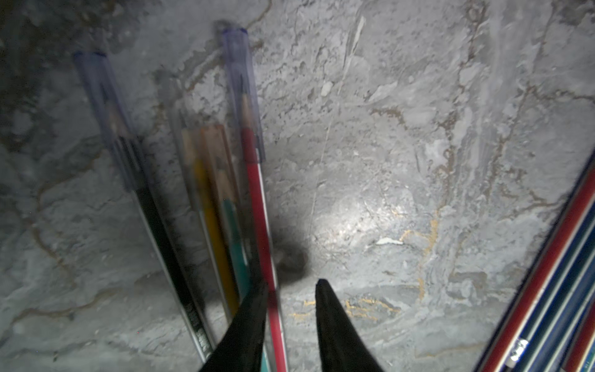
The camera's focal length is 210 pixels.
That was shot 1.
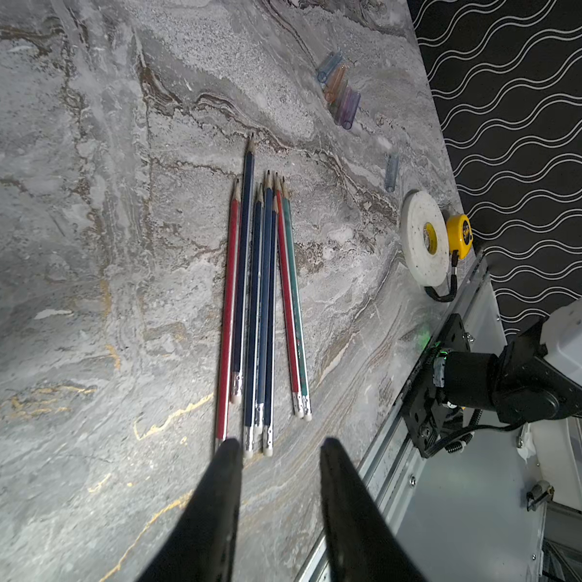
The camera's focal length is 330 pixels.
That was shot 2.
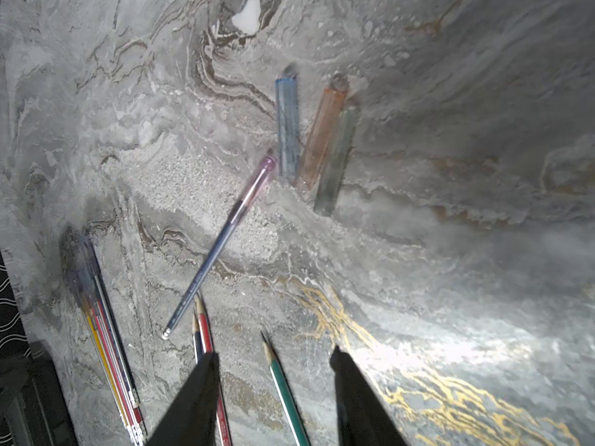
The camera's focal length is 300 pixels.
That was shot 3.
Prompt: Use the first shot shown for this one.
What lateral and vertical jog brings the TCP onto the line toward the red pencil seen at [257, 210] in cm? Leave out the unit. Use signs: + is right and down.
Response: [-1.6, -3.3]

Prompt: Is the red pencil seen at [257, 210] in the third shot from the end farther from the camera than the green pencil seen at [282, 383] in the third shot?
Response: No.

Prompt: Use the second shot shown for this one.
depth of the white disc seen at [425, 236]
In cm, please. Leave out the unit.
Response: 44.6

